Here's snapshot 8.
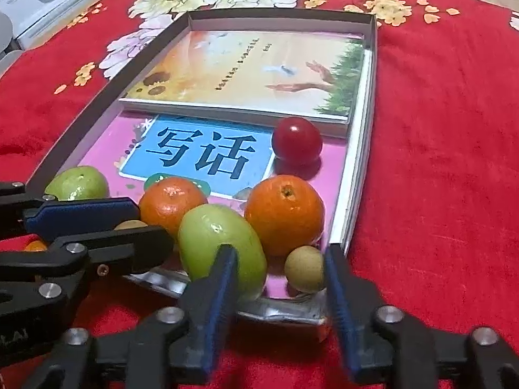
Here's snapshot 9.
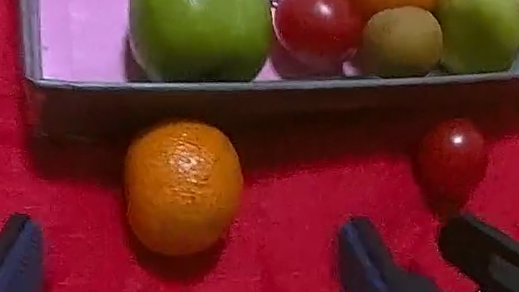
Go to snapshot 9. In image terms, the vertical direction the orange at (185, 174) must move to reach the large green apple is up.
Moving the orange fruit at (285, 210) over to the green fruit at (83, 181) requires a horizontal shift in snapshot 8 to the left.
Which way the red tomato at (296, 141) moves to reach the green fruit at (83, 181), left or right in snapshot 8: left.
